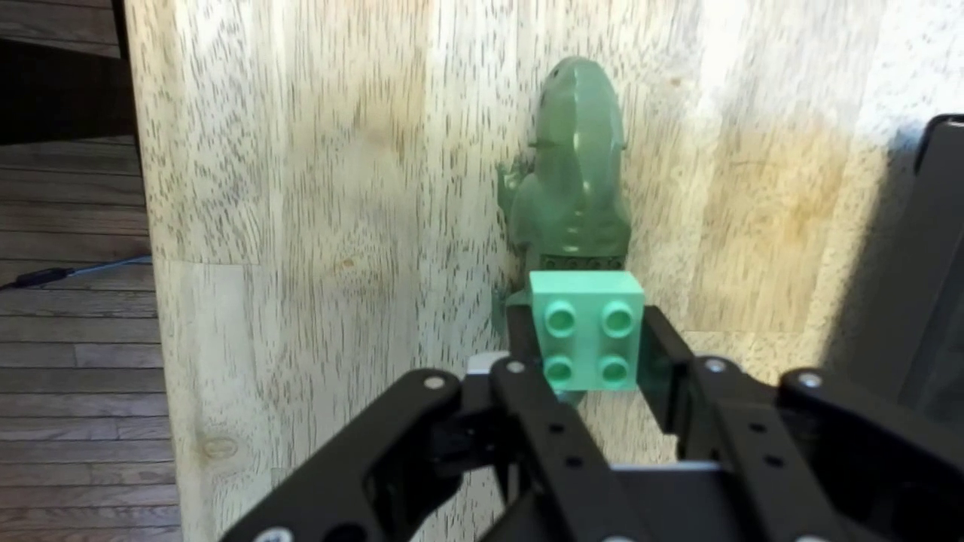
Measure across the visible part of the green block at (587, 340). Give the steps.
Physical size ≈ 3.6 cm
Edges: (587, 271), (587, 390)
Size in the image = 390 - 271 = 119 px
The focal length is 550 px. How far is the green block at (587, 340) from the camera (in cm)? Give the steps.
Distance from the camera = focal length * physical size / size in the image = 550 * 3.6 / 119 = 16.6 cm
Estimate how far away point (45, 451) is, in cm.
123.4
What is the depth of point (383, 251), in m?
0.236
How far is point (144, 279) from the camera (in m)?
1.135
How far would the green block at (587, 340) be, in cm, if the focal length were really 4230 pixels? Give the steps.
Distance from the camera = focal length * physical size / size in the image = 4230 * 3.6 / 119 = 128.0 cm
